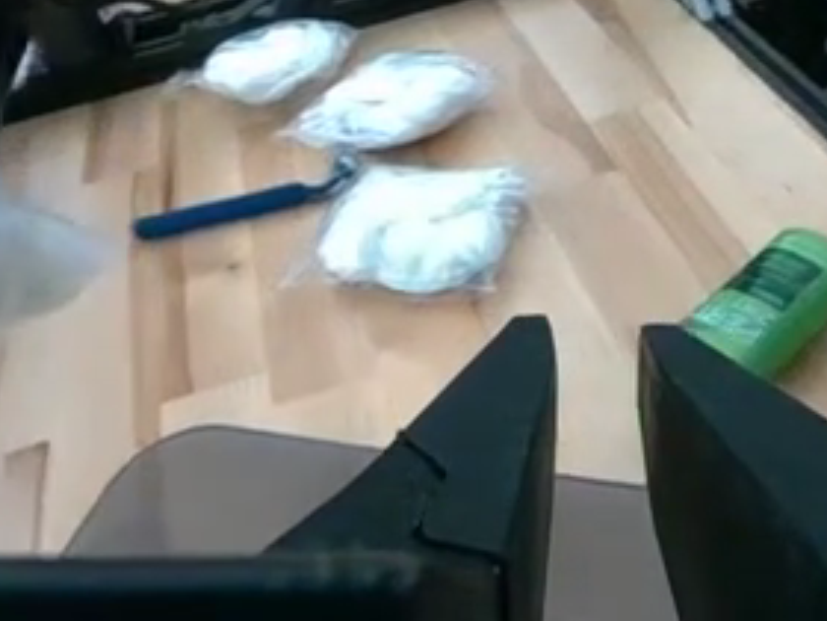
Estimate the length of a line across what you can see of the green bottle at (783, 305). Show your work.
True span ≈ 3.5 cm
Edges: (745, 267), (816, 338)
Span in the image = √((816 − 745)² + (338 − 267)²) = 100 px
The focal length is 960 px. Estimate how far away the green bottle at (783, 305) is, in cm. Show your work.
Depth = focal length × true span ÷ span in the image = 960 × 3.5 ÷ 100 = 33.6 cm
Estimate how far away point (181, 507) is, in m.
0.259
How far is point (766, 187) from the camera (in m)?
0.434
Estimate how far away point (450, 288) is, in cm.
40.1
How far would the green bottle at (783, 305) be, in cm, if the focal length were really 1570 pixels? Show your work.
Depth = focal length × true span ÷ span in the image = 1570 × 3.5 ÷ 100 = 55.0 cm
